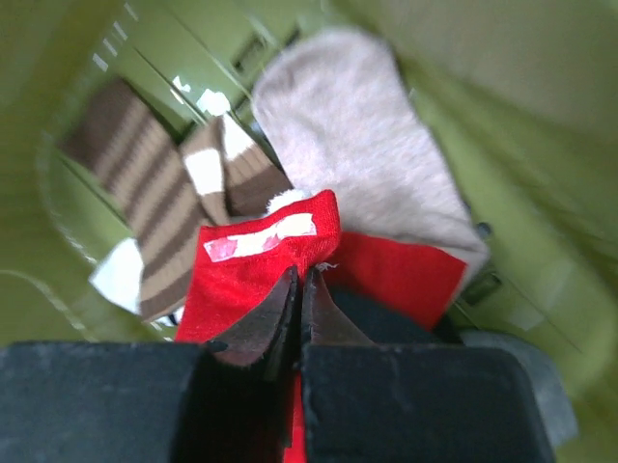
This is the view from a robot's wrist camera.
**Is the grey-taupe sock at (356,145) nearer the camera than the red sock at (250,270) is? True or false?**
False

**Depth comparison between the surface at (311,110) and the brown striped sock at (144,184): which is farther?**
brown striped sock at (144,184)

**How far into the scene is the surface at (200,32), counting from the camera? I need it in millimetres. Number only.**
226

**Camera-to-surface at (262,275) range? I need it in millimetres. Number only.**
159

